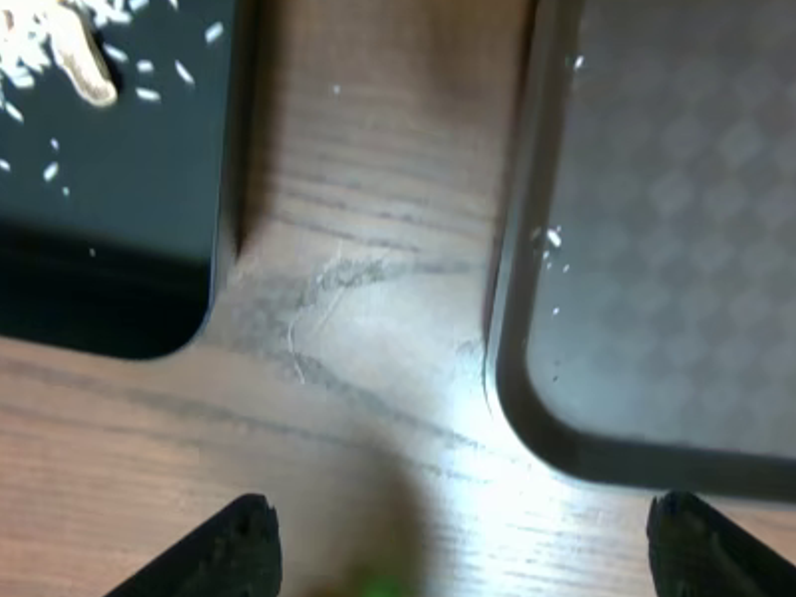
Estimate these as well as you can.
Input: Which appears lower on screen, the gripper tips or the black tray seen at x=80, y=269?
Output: the gripper tips
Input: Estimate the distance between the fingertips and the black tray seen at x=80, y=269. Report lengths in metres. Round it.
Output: 0.18 metres
